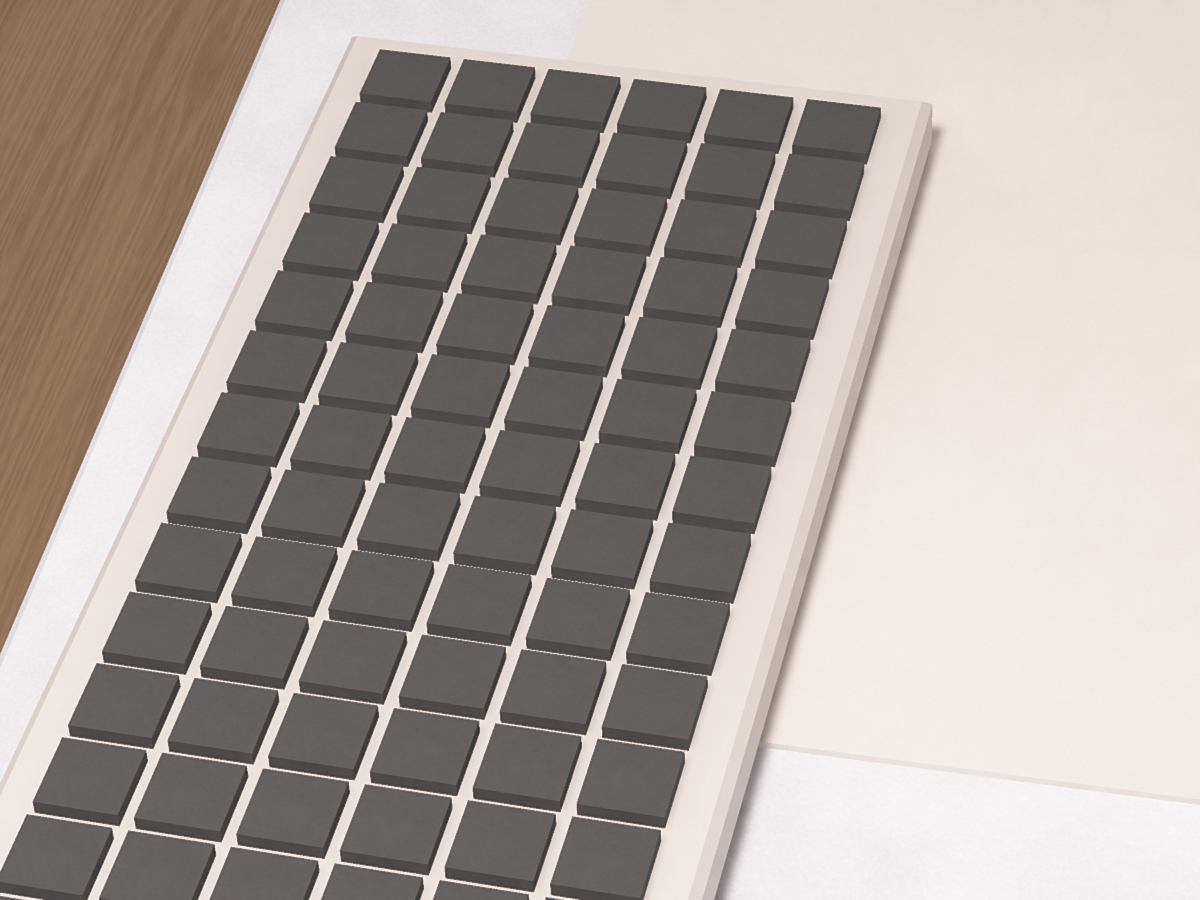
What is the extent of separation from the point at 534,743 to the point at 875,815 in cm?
6.4

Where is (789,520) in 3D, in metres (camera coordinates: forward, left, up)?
(0.749, -0.036, -0.013)

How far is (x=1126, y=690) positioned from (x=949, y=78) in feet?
0.620

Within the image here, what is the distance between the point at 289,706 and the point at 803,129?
19.2cm

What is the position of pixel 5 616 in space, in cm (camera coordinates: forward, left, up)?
(179.4, 27.1, -7.6)

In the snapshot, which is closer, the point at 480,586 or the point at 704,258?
the point at 480,586

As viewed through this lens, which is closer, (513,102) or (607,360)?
(607,360)

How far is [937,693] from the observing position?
28.89 inches

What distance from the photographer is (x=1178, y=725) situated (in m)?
0.726

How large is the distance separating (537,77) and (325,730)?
19.9 centimetres

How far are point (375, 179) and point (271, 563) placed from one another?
0.379 feet

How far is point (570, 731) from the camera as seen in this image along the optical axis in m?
0.711

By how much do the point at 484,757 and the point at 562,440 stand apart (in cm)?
8.4

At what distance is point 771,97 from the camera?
33.10 inches

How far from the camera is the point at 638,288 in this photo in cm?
80.1

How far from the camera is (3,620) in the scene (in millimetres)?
1792

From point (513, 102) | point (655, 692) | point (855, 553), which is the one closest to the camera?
point (655, 692)

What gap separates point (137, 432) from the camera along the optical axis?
79.8 cm

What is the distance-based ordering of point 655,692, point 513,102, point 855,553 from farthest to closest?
1. point 513,102
2. point 855,553
3. point 655,692

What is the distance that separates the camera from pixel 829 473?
2.515 ft

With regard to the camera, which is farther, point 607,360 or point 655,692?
point 607,360

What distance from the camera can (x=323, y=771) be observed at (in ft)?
2.312

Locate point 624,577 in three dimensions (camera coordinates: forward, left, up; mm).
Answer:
(736, -5, -24)
